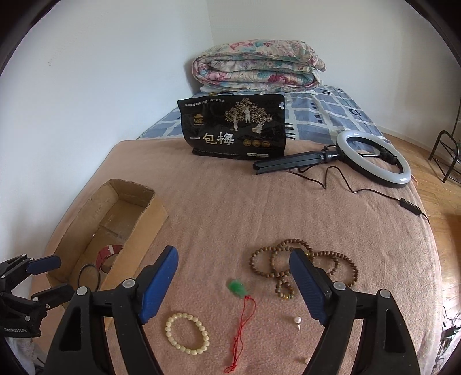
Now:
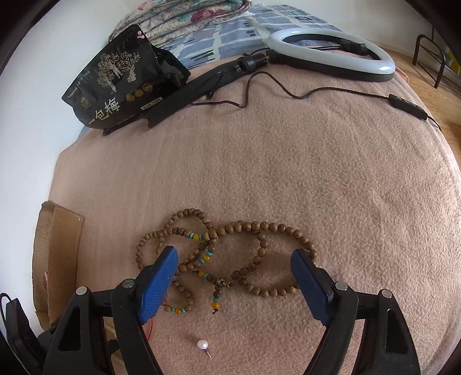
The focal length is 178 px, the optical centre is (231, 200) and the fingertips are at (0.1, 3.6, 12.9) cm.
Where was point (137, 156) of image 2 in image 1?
[244, 191]
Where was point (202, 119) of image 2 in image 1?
[299, 186]
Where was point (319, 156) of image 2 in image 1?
[360, 228]
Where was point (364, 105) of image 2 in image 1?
[385, 203]
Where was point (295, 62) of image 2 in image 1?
[353, 165]
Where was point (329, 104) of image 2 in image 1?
[368, 200]
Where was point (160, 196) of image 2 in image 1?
[271, 226]
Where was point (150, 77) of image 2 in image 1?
[272, 138]
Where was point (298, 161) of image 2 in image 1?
[351, 228]
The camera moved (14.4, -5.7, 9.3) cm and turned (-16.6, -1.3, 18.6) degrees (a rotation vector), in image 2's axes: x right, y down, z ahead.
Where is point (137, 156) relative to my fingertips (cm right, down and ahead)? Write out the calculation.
Same point in image 1: (244, 191)
Lens distortion: too large to triangulate
Depth by eye ≈ 22.3 cm
Right of the camera ≈ -13.5 cm
Down from the camera ≈ -6.3 cm
From the fingertips = (right, down, depth) − fingertips = (-13.5, -6.3, 22.3) − (0.1, 3.6, 12.9) = (-13.6, -9.9, 9.4) cm
Would closing now pinch that exact spot? no
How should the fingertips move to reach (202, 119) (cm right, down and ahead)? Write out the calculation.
Same point in image 1: (299, 186)
Lens distortion: too large to triangulate
Depth by eye ≈ 20.6 cm
Right of the camera ≈ -3.7 cm
Down from the camera ≈ -10.2 cm
From the fingertips = (right, down, depth) − fingertips = (-3.7, -10.2, 20.6) − (0.1, 3.6, 12.9) = (-3.8, -13.8, 7.7) cm
Would closing now pinch that exact spot? no
